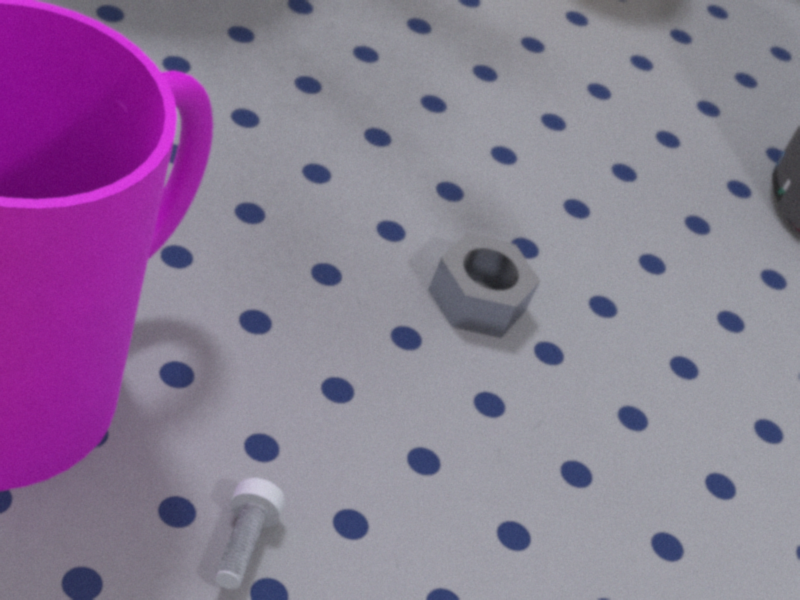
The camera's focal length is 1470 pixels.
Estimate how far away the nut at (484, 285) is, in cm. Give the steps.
Real span ≈ 3.5 cm
Edge pixels: (437, 266), (528, 304)
Apparent span = √((528 - 437)² + (304 - 266)²) = 99 px
Depth = focal length × real span / apparent span = 1470 × 3.5 / 99 = 52.0 cm
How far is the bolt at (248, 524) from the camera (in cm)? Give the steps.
Real span ≈ 3.4 cm
Edge pixels: (224, 587), (266, 480)
Apparent span = √((266 - 224)² + (587 - 480)²) = 115 px
Depth = focal length × real span / apparent span = 1470 × 3.4 / 115 = 43.5 cm
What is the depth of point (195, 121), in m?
0.437
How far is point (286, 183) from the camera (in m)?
0.551
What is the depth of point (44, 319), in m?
0.377
